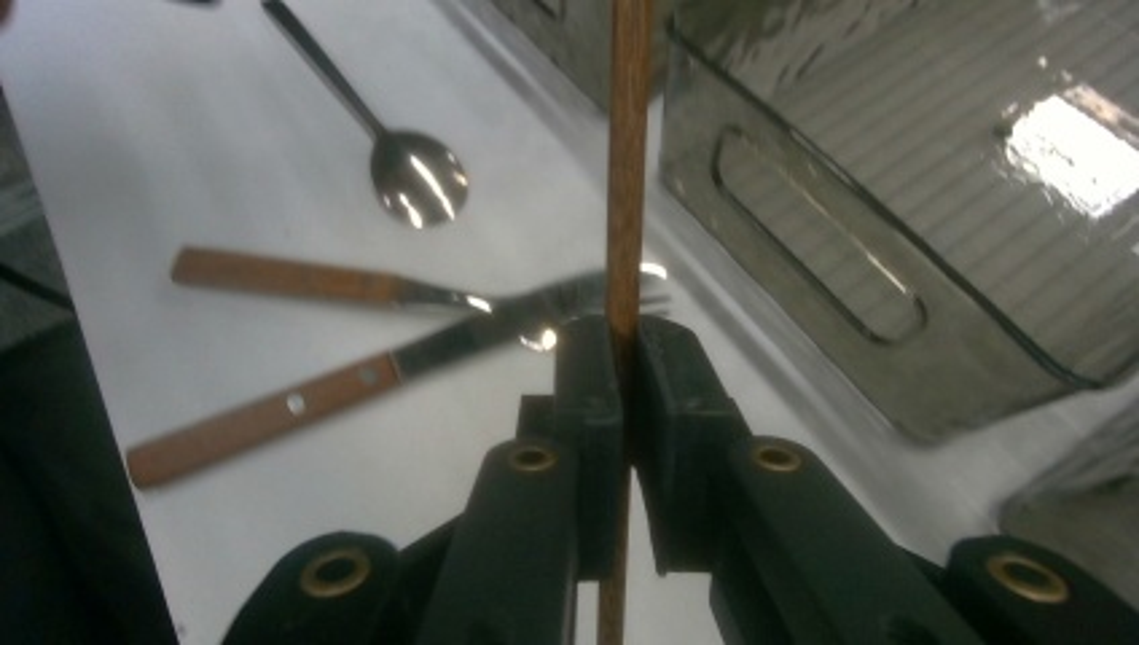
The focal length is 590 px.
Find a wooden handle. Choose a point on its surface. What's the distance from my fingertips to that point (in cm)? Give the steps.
Where the fingertips would meet: pixel (615, 356), depth ≈ 11.2 cm
Wooden handle: pixel (194, 447), depth ≈ 20.4 cm
Forward = object depth − fingertip depth = 20.4 − 11.2 = 9.2 cm
Right of the fingertips ≈ -14.0 cm
Down from the fingertips ≈ 3.7 cm
Straight-line distance = √(forward² + right² + down²) = √(9.2² + (-14.0)² + 3.7²) = 17.2 cm
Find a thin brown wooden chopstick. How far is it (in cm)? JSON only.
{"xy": [629, 63], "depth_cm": 8.1}
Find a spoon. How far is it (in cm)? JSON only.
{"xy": [417, 167], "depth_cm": 25.7}
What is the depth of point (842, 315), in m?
0.189
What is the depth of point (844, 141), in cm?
25.0
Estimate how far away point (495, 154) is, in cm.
26.1
